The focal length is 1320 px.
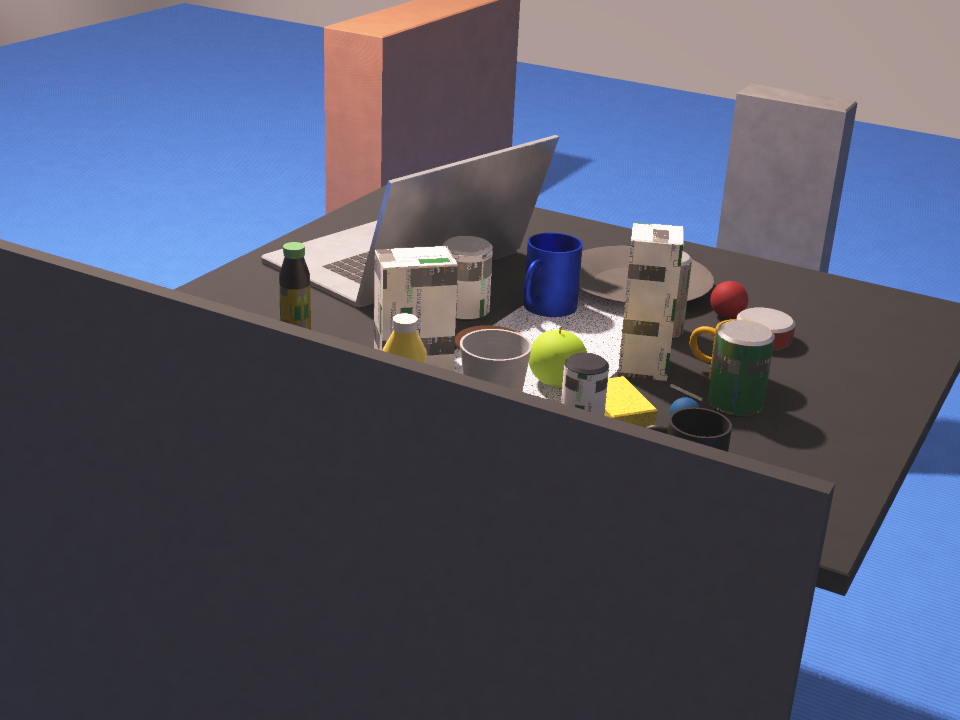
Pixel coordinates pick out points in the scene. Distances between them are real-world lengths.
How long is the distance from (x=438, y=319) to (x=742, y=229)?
4.680 feet

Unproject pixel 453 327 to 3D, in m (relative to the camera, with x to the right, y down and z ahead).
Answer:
(-0.036, -0.044, 1.775)

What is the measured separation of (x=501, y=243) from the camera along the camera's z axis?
2.157m

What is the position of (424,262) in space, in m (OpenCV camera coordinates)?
(-0.073, -0.129, 1.734)

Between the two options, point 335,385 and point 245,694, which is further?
point 245,694

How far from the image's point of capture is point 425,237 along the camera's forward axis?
1.986 meters

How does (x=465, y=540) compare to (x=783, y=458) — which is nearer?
(x=465, y=540)

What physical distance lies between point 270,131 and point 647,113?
1712 millimetres

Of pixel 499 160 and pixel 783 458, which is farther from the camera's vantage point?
pixel 499 160

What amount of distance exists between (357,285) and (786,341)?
0.651 m

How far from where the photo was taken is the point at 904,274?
4345 mm

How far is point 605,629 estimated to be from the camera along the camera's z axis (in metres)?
1.266

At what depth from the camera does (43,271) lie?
146.9 cm

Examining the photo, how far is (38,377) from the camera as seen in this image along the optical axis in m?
1.544

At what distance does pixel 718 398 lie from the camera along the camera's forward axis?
5.662 feet

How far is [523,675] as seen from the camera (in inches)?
52.84

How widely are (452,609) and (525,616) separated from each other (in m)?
0.087

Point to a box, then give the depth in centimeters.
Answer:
[650,301], 176.2 centimeters
